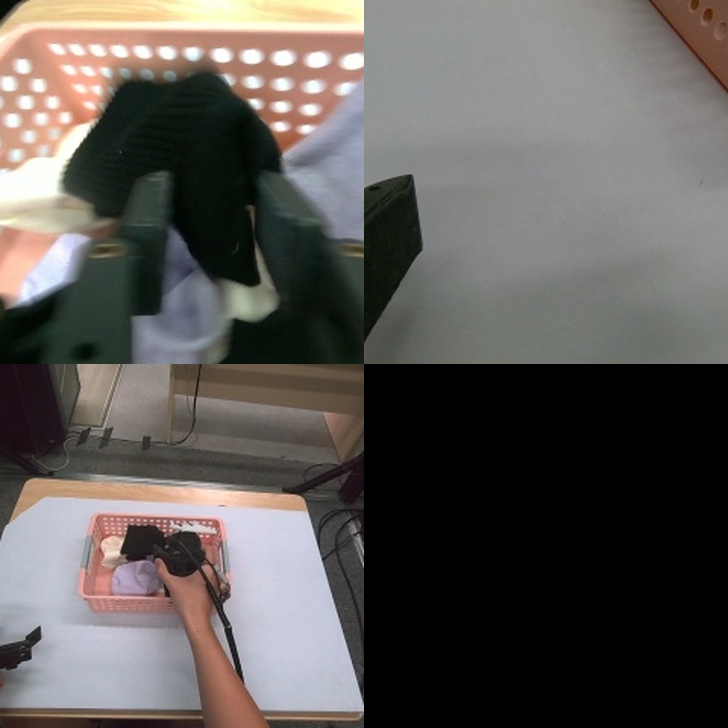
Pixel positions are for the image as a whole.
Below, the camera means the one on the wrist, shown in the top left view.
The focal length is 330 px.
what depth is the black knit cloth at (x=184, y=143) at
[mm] 112
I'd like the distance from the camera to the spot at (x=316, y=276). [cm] 7.6
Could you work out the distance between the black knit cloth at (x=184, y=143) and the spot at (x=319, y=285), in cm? 6.1
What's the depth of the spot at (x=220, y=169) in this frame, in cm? 10.8
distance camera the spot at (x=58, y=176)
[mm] 176
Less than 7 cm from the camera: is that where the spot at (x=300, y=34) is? No.
